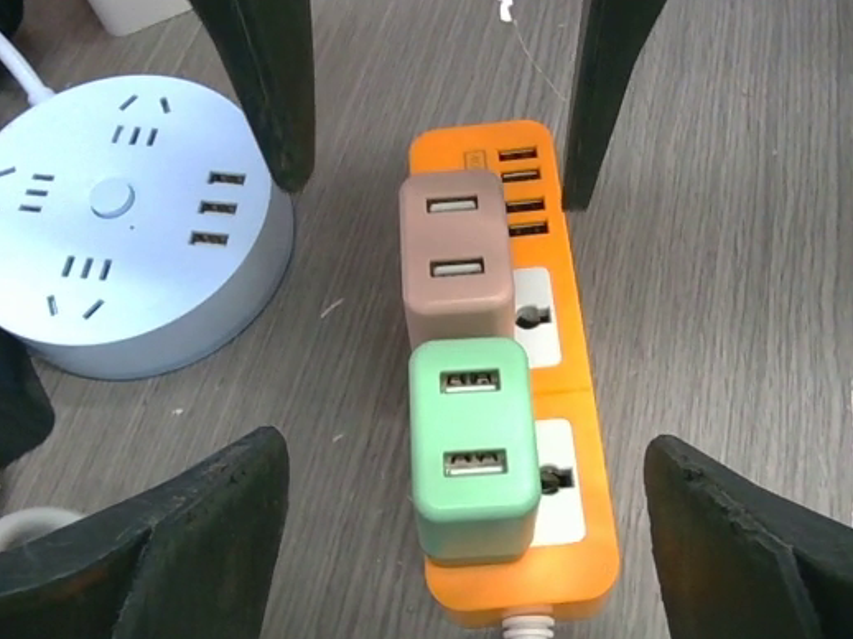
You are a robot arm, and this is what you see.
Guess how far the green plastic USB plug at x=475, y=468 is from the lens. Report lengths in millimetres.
142 mm
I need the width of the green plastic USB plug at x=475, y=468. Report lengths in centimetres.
2.5 cm
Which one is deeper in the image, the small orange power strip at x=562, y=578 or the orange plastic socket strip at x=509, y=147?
the orange plastic socket strip
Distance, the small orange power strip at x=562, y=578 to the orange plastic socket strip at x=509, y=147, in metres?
0.140 m
